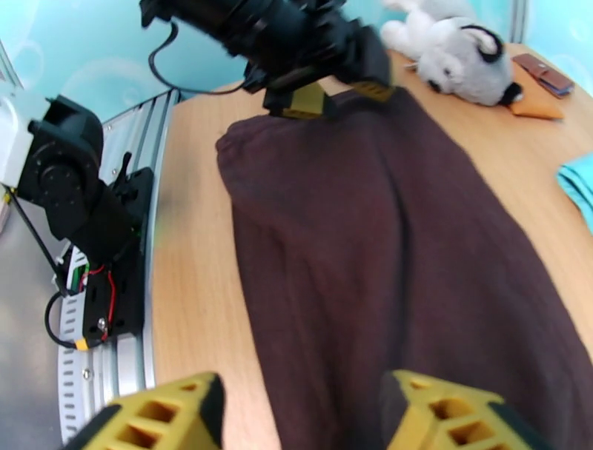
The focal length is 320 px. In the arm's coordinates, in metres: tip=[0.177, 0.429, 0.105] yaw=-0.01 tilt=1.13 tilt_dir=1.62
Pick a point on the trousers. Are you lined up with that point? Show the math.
Trousers: pixel (385, 243)
Spot straight below the gripper: (330, 409)
Error right in the picture ≈ 0.044 m
Error up in the picture ≈ 0.110 m
Picture right, in the arm's axes = (cos(yaw), sin(yaw)) = (cos(-0.01), sin(-0.01)) = (1.000, -0.010)
Picture up, in the arm's axes = (-sin(yaw), cos(yaw)) = (0.010, 1.000)
Move = error right × picture right + error up × picture up = 0.044 × (1.000, -0.010) + 0.110 × (0.010, 1.000) = (0.045, 0.110) m
Goal = tip + move = (0.177, 0.429) + (0.045, 0.110) = (0.222, 0.539) m
Length of the move = √(0.045² + 0.110²) = 0.119 m
Lined up (within 0.02 m)? 0.119 ≥ 0.02, so no
